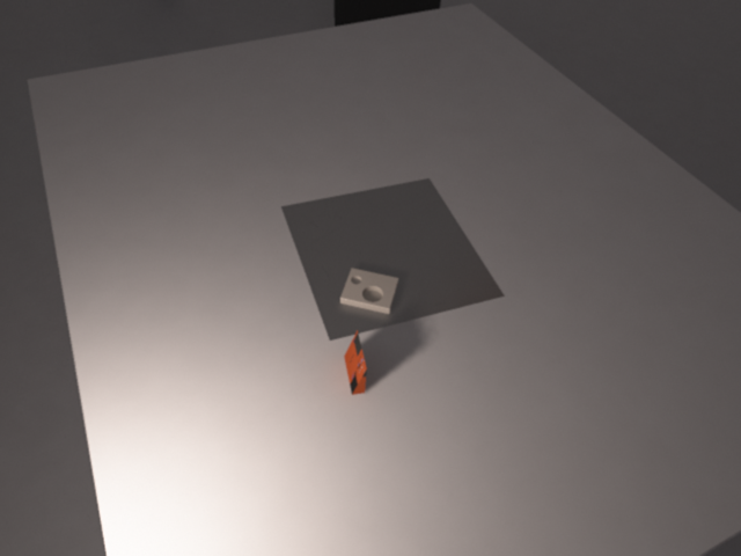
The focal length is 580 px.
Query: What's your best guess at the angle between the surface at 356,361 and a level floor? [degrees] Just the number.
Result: 73
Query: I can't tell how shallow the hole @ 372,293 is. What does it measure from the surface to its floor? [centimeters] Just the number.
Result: 1.1
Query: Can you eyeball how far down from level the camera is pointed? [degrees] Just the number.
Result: 48
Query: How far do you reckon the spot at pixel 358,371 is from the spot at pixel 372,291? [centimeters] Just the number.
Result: 17.6
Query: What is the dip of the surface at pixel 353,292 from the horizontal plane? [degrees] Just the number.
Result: 0
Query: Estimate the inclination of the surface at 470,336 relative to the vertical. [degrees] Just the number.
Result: 90
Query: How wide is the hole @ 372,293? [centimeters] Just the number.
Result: 3.3
